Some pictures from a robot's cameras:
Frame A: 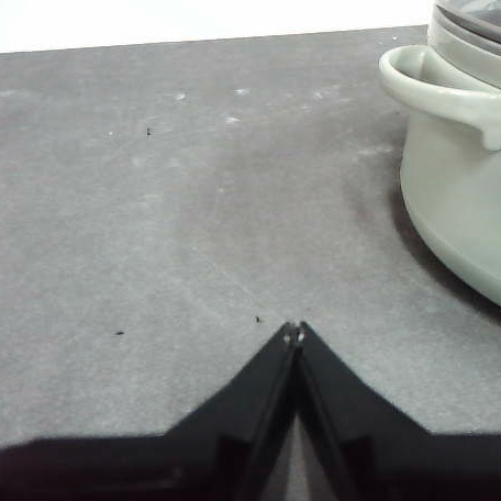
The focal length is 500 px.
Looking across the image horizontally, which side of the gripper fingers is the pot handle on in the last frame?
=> Right.
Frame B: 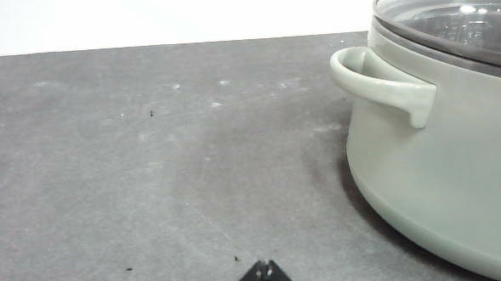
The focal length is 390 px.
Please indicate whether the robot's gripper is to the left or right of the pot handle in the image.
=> Left.
